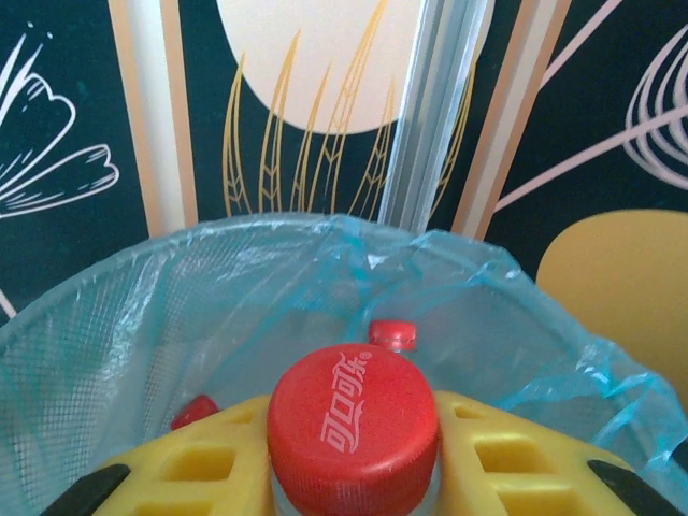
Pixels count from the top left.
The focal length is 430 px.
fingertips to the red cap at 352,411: 0.020 m
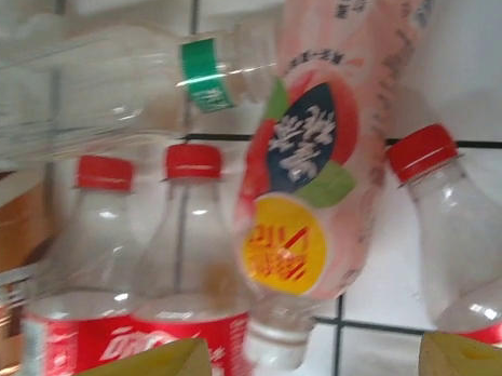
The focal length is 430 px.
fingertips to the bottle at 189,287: 0.138 m
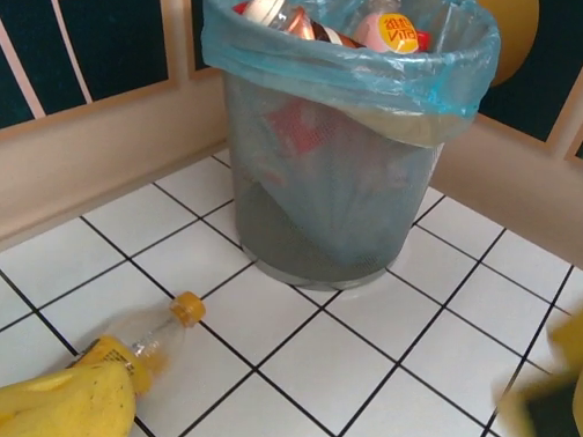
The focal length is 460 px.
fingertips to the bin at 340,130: 0.283 m
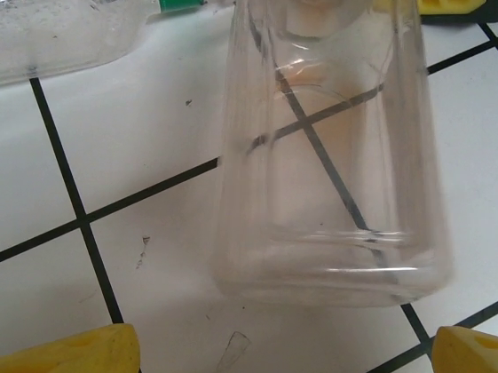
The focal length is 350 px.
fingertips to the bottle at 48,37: 0.173 m
